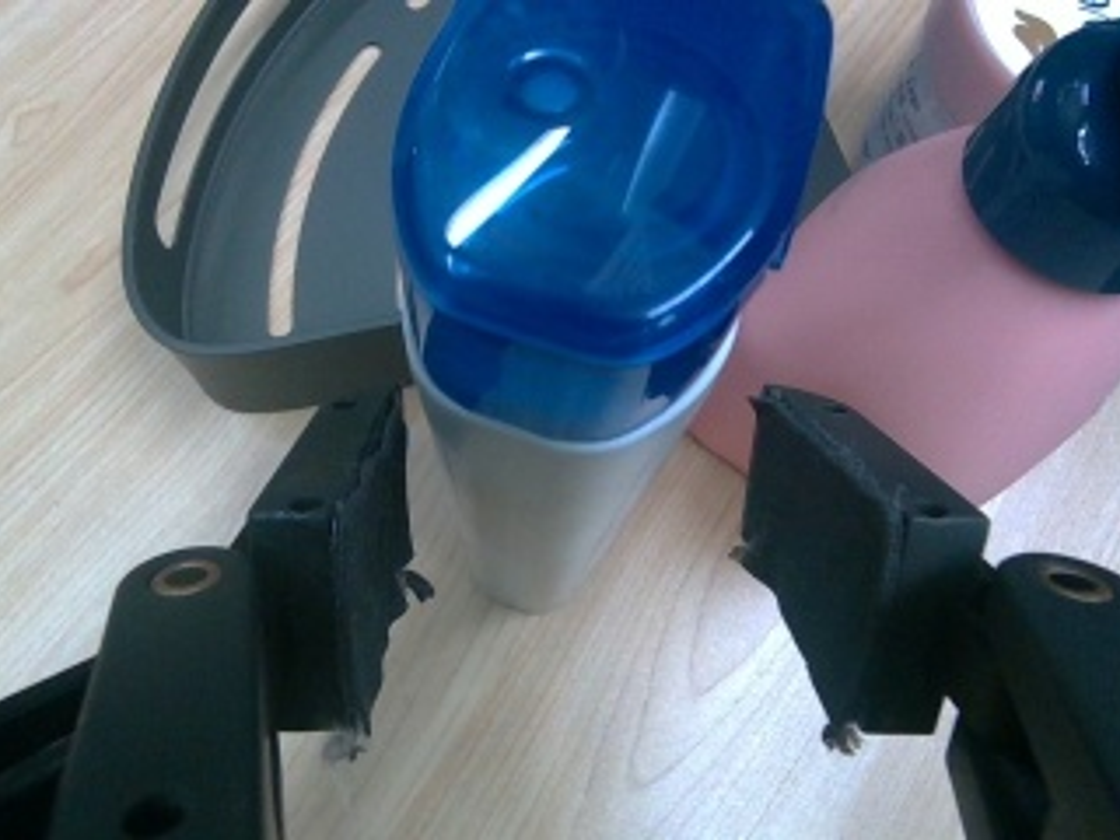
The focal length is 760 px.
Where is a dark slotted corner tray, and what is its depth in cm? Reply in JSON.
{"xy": [257, 299], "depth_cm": 23.5}
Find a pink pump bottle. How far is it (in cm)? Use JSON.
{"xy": [978, 299], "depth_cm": 12.1}
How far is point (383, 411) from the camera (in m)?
0.103
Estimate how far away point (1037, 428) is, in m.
0.133
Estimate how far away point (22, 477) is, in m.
0.218
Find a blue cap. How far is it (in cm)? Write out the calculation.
Location: (575, 299)
Edge pixels: (397, 222), (792, 222)
Apparent span = 792 − 397 = 395 px
Actual span ≈ 3.1 cm
Distance from the camera = focal length × actual span ÷ apparent span = 760 × 3.1 ÷ 395 = 6.0 cm
